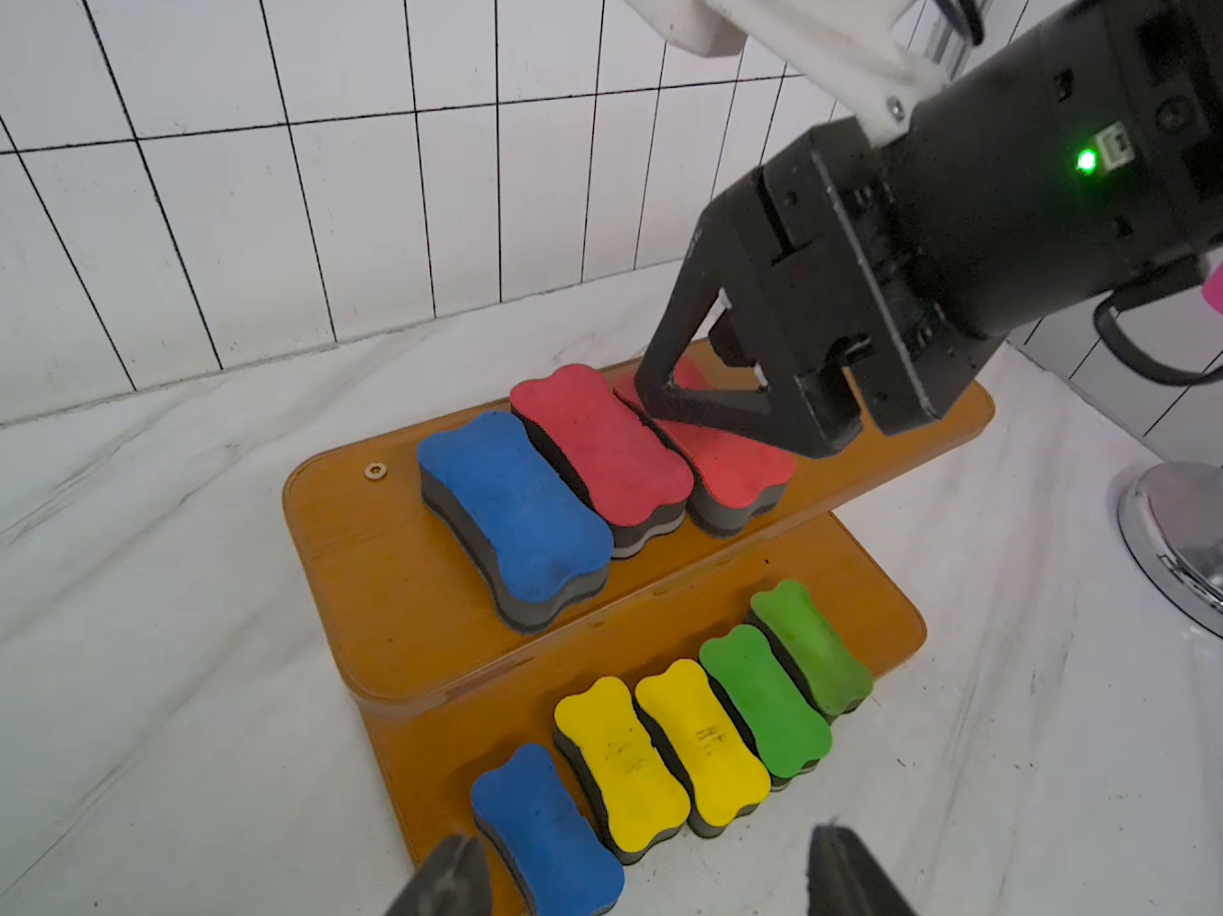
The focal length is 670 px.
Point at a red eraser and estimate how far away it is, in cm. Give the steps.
Location: (626, 475)
Endpoints: (552, 374), (667, 531)
Size in pixels = √((667 − 552)² + (531 − 374)²) = 195 px
Actual size ≈ 6.9 cm
Depth = focal length × actual size / size in pixels = 670 × 6.9 / 195 = 23.7 cm
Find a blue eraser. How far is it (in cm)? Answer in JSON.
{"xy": [566, 869], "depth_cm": 26.5}
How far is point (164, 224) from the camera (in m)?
0.394
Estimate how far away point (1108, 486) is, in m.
0.508
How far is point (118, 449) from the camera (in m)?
0.395
